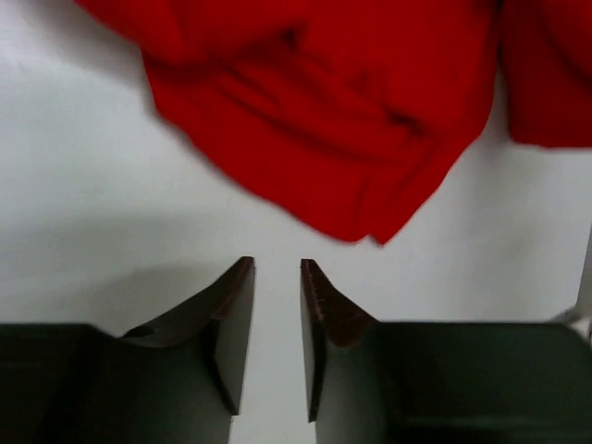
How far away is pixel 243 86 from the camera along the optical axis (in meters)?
0.212

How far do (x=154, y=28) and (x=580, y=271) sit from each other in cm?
67.7

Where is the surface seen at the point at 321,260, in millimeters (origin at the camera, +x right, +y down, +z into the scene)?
(25, 27, 278)

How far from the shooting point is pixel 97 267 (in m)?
0.196

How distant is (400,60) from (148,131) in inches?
7.24

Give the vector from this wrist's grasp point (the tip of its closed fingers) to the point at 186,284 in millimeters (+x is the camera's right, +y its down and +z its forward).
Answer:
(-58, 20, 75)

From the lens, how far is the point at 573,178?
0.481 meters

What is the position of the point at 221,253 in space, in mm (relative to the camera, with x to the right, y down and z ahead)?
(-43, 18, 233)

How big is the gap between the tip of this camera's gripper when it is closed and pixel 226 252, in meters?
0.092

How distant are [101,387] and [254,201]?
0.200m

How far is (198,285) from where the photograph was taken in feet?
0.751

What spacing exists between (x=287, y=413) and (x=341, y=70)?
26.4 cm

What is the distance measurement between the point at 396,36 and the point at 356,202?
0.401 feet

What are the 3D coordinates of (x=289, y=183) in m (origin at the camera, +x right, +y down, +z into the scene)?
(0.001, -0.028, 0.246)

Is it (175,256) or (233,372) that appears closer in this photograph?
(233,372)

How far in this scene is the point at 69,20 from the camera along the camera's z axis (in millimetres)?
167

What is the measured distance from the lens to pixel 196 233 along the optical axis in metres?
0.221

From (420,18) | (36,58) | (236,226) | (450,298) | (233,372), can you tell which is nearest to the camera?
(233,372)

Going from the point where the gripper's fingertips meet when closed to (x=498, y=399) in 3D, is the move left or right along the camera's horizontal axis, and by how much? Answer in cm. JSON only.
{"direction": "right", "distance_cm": 2.3}

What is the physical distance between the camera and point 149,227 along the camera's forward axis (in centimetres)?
20.6

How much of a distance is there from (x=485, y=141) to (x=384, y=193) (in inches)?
5.70

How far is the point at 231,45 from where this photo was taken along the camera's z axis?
0.581 ft

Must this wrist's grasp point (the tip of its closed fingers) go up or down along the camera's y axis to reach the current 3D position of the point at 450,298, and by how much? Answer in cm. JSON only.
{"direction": "down", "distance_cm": 6.1}

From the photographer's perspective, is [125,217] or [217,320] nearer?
[217,320]

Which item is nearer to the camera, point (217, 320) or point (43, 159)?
point (217, 320)

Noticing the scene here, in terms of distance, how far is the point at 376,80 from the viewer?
253 mm

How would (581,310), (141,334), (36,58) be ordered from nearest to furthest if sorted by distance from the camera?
(141,334), (36,58), (581,310)
